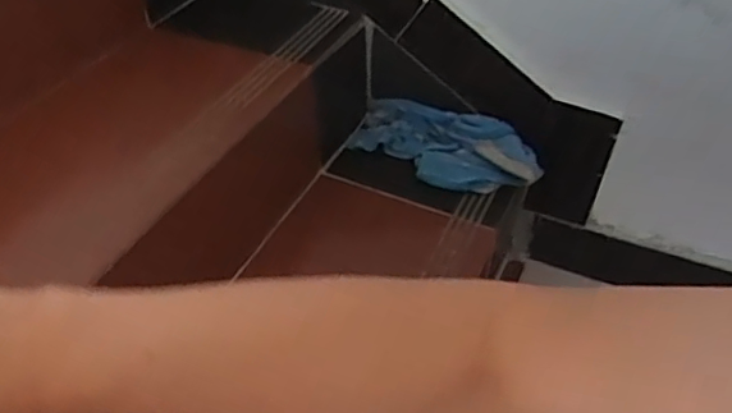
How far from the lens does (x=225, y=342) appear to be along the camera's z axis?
0.327 m

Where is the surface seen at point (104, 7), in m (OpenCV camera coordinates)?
(-0.355, -0.271, 0.981)

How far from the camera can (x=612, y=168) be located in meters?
1.104

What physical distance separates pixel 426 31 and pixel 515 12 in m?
0.139

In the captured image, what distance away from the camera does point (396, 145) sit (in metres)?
1.147

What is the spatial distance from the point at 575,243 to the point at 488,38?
380 mm

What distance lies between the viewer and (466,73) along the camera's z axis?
3.646 feet

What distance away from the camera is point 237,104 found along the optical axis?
3.149 ft

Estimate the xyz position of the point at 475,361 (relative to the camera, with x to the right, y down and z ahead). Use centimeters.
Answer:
(5.2, 7.4, 34.3)

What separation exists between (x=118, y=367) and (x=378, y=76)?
88.8 centimetres

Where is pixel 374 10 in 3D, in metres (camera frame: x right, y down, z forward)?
(0.013, -0.313, 1.153)

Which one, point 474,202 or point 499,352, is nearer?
point 499,352

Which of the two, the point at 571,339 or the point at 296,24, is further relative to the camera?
the point at 296,24

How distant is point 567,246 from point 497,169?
0.754 ft

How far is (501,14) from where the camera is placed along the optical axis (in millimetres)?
1038

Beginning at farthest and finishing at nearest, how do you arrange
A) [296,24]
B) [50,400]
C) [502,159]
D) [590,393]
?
1. [296,24]
2. [502,159]
3. [590,393]
4. [50,400]

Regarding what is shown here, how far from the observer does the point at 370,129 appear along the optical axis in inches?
45.97

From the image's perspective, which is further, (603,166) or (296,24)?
(296,24)

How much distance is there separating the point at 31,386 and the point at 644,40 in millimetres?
911

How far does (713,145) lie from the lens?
1.031 metres

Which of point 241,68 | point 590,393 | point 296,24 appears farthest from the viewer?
point 296,24

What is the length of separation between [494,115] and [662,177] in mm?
267

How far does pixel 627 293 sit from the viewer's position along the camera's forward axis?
0.327 meters
